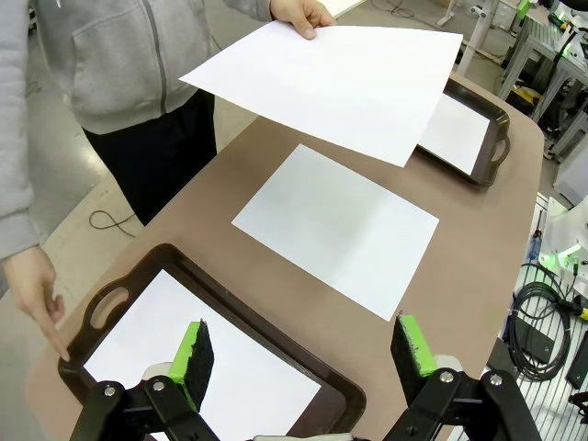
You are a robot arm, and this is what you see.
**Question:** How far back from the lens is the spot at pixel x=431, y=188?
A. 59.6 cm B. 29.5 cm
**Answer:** A

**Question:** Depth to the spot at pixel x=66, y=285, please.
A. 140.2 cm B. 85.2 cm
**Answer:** A

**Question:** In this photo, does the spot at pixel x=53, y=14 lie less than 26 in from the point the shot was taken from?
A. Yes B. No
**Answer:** A

